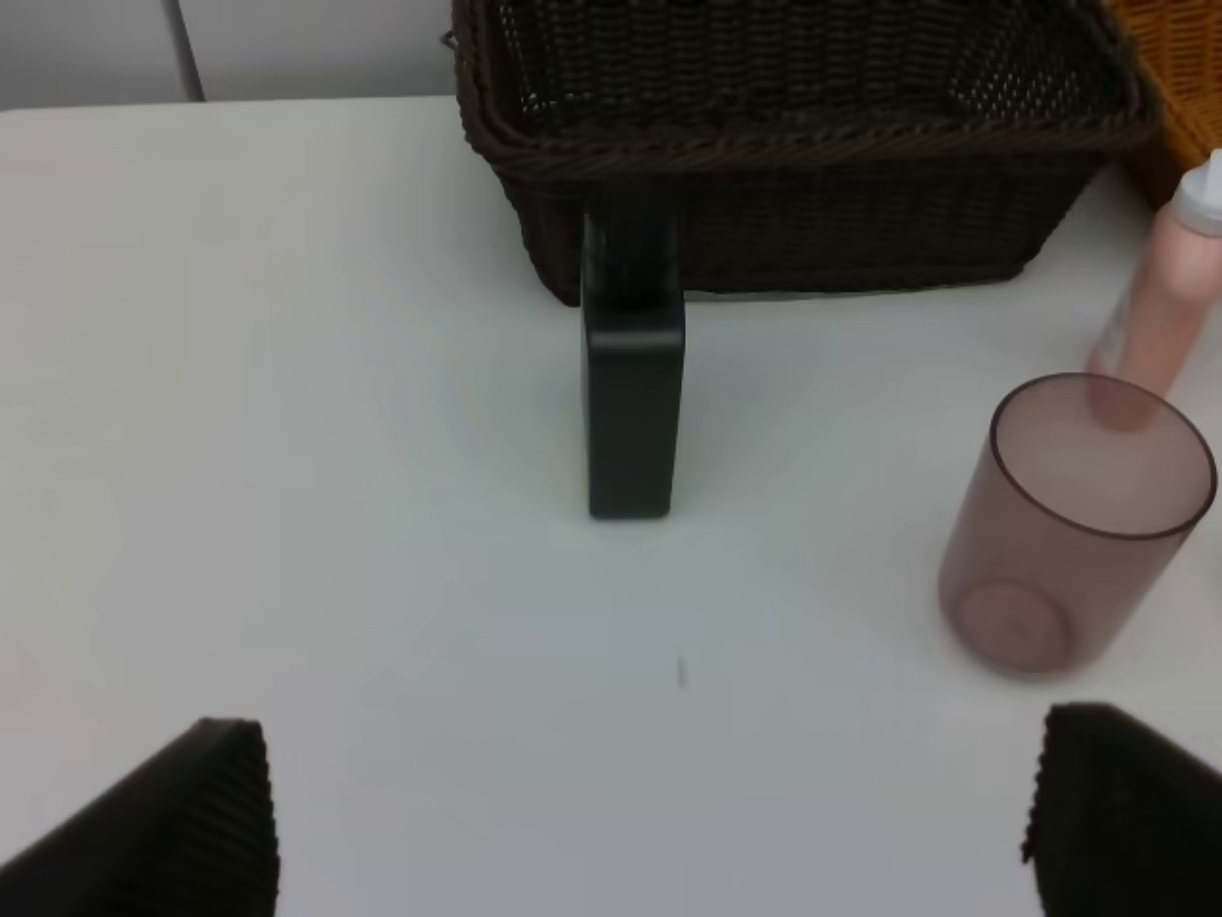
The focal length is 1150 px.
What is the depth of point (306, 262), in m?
0.556
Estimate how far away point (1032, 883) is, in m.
0.377
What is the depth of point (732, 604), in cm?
44.2
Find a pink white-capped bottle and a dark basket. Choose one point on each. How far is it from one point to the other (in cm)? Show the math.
Pink white-capped bottle: at (1152, 333), depth ≈ 46.3 cm
Dark basket: at (850, 144), depth ≈ 46.5 cm
Gap in the image plane ≈ 14.1 cm
Depth gap = 46.5 − 46.3 = 0.2 cm
Straight-line distance = √(gap in the image plane² + depth gap²) = √(14.1² + 0.2²) = 14.1 cm
